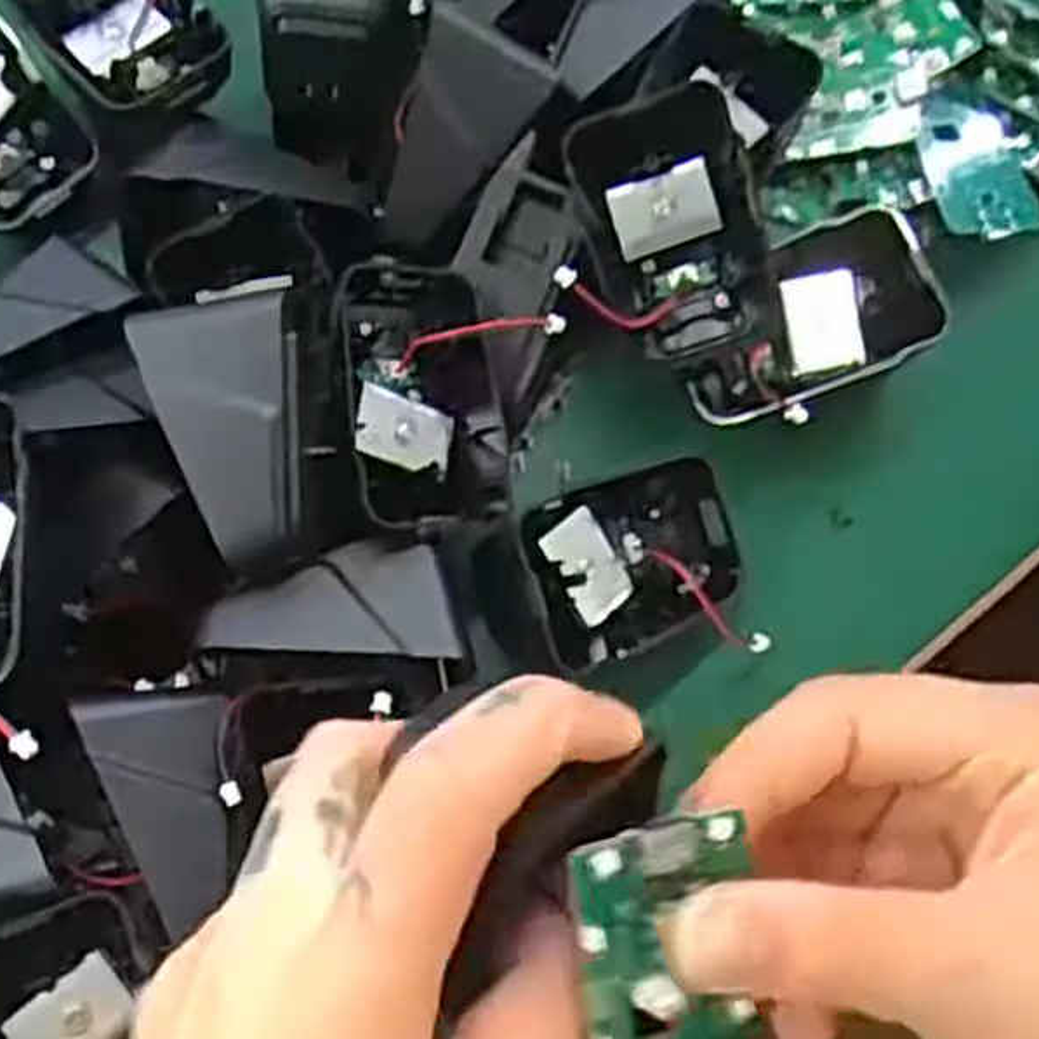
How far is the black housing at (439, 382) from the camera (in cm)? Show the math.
Edges: (397, 258), (437, 533)
Actual size ≈ 7.2 cm
Size in the image = sqrt((437 - 397)^2 + (533 - 258)^2) = 278 px
Focal length ≈ 1260 px
Distance = focal length * actual size / size in the image = 1260 * 7.2 / 278 = 32.6 cm
